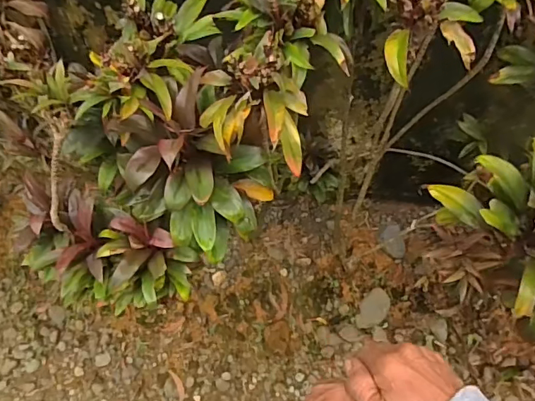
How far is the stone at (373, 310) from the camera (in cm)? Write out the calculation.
Edges: (381, 288), (360, 328)
Real size ≈ 12.8 cm
Size in the image = √((381 − 360)² + (328 − 288)²) = 45 px
Focal length ≈ 470 px
Depth = focal length × real size / size in the image = 470 × 12.8 / 45 = 133.7 cm
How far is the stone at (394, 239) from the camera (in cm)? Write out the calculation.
Edges: (389, 224), (398, 259)
Real size ≈ 10.7 cm
Size in the image = √((398 − 389)² + (259 − 224)²) = 36 px
Depth = focal length × real size / size in the image = 470 × 10.7 / 36 = 139.7 cm
